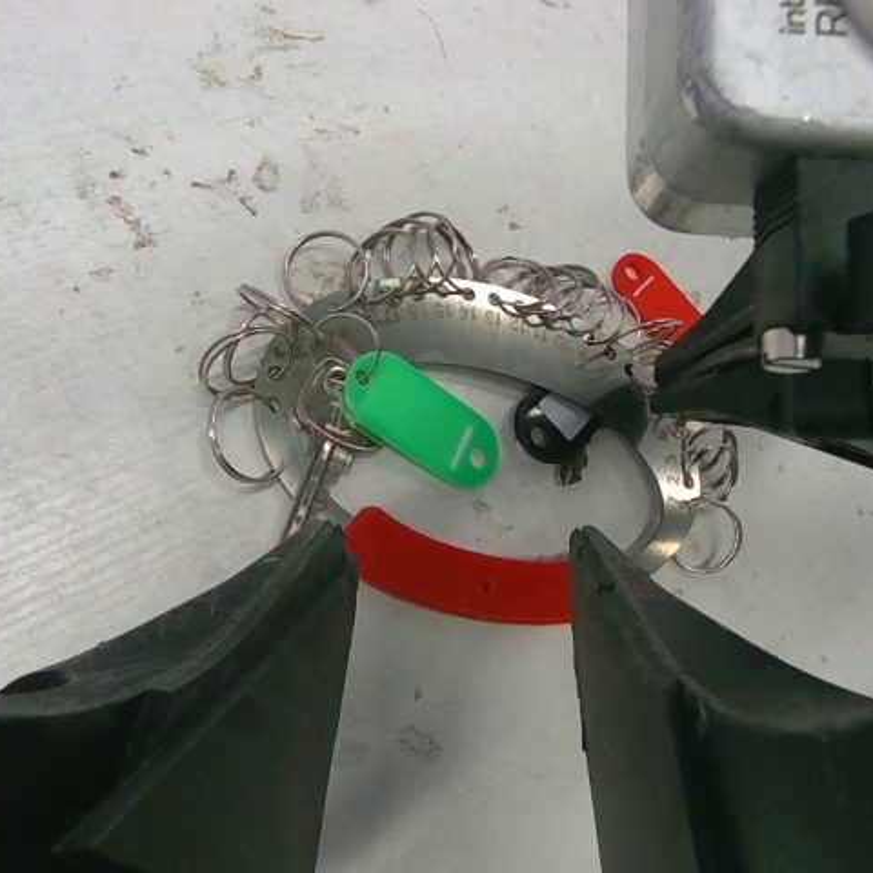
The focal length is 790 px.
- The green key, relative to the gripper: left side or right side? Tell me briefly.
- Pretty sure it's left.
